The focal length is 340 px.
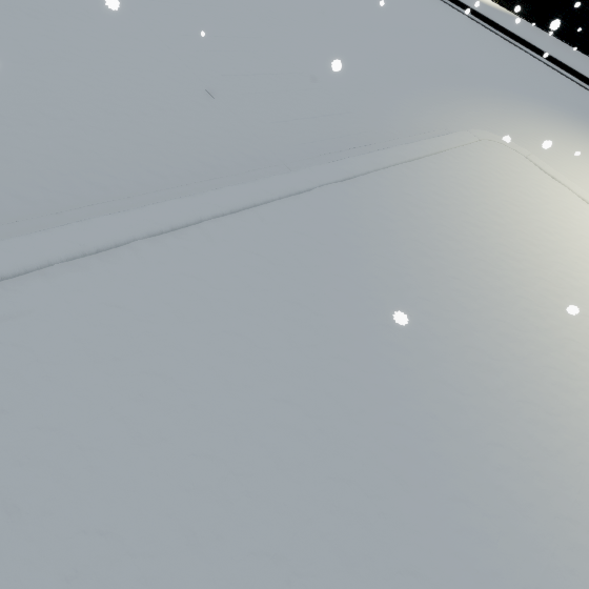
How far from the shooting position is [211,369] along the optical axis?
2.40 metres

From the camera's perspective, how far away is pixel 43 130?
3.72m

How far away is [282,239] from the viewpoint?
11.2 ft

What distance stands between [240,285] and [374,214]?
209 centimetres

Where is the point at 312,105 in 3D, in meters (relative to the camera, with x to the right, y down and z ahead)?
(0.32, -3.29, 6.01)

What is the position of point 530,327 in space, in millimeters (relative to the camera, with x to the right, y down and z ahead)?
(2583, 369, 3720)

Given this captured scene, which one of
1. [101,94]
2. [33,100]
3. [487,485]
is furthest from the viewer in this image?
[101,94]

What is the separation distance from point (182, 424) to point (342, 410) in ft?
3.76

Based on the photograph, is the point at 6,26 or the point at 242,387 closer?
the point at 242,387

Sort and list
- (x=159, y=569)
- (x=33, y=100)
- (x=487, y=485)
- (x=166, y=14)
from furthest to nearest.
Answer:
(x=166, y=14), (x=33, y=100), (x=487, y=485), (x=159, y=569)

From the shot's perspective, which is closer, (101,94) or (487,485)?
(487,485)

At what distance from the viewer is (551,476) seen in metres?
2.68

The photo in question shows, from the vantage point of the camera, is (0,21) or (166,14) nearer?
(0,21)

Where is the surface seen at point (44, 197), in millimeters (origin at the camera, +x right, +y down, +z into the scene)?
(-2380, -921, 3199)

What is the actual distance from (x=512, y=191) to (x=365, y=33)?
23.0 feet

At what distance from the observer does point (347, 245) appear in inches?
144

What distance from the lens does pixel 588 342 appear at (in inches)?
152

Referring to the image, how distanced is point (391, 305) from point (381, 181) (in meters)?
2.12

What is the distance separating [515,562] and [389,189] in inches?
156

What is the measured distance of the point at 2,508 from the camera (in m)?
1.66

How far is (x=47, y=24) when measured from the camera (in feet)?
16.7

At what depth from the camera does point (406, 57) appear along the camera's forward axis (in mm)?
9381

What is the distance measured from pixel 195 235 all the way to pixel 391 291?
78.6 inches
